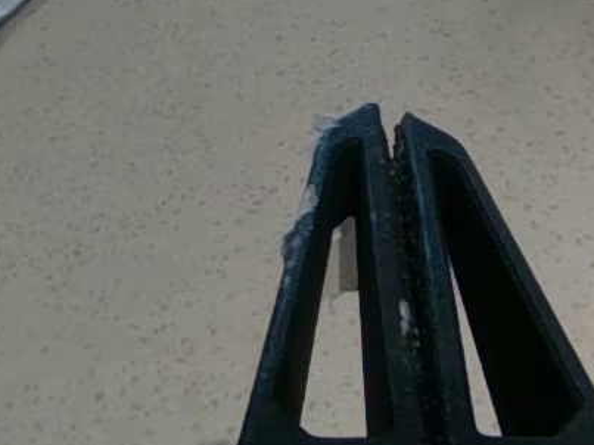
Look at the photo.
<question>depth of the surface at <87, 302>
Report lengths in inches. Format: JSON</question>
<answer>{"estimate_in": 16.6}</answer>
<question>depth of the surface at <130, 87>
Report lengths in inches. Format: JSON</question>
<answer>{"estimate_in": 19.0}</answer>
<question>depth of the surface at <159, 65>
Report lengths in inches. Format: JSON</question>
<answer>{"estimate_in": 19.2}</answer>
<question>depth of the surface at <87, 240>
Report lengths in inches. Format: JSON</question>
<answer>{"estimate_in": 17.2}</answer>
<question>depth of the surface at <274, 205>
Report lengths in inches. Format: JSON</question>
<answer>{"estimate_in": 17.2}</answer>
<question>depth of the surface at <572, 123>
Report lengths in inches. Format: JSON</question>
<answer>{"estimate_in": 17.5}</answer>
